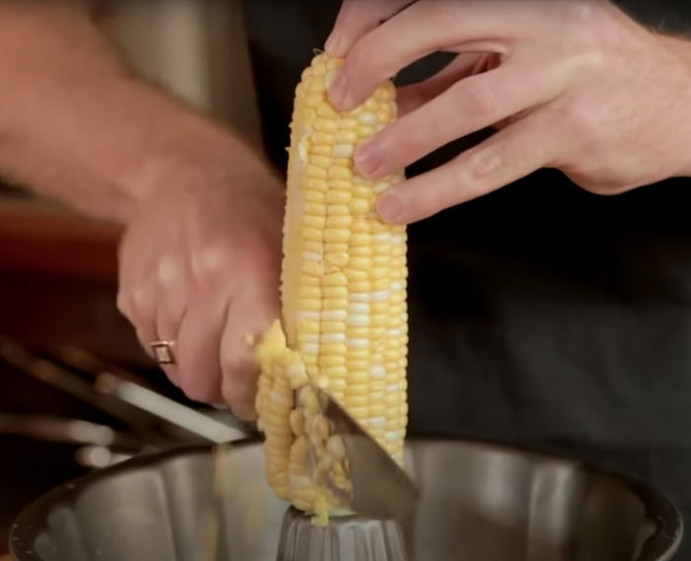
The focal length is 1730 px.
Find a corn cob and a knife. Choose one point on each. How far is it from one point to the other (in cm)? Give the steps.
Corn cob: pixel (335, 299), depth ≈ 68.7 cm
Knife: pixel (367, 469), depth ≈ 65.4 cm
Gap across the image ≈ 6.5 cm
Depth gap = 68.7 - 65.4 = 3.3 cm
Distance = sqrt(gap across the image^2 + depth gap^2) = sqrt(6.5^2 + 3.3^2) = 7.3 cm
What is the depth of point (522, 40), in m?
0.645
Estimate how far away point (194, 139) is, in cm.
84.1
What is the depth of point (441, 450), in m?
0.737
